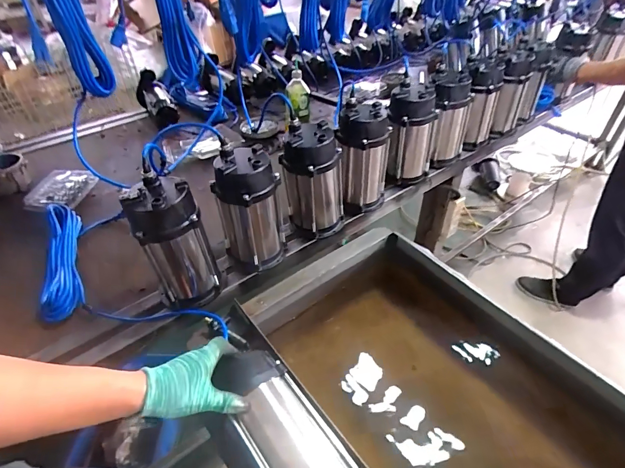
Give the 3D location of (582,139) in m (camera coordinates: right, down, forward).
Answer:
(1.571, -0.550, 2.160)

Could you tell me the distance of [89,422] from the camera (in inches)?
16.38

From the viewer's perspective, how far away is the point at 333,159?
0.793m

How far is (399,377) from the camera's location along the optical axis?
33.44 inches

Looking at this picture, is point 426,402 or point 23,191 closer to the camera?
point 426,402

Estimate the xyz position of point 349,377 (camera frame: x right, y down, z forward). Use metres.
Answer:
(0.083, 0.326, 0.841)

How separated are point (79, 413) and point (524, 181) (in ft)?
7.424

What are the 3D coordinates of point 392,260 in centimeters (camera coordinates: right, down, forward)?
(19.8, 6.5, 91.9)

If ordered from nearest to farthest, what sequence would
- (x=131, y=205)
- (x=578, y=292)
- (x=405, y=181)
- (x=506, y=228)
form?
1. (x=131, y=205)
2. (x=405, y=181)
3. (x=578, y=292)
4. (x=506, y=228)

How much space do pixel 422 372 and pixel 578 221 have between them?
5.511 ft

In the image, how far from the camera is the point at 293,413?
523 mm

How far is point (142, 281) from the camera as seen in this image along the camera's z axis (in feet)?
2.731

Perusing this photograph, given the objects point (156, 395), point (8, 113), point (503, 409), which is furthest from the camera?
point (8, 113)

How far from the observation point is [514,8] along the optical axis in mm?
1467

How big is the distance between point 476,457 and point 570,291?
1.148 m

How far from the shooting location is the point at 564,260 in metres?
1.730

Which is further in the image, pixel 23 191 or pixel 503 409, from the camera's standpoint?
pixel 23 191

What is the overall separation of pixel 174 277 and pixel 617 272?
5.494 feet

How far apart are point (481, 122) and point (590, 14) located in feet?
1.850

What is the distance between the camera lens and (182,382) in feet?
1.551

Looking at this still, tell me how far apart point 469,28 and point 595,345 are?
1.348m

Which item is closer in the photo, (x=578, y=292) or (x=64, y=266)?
(x=64, y=266)

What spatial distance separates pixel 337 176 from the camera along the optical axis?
836 millimetres
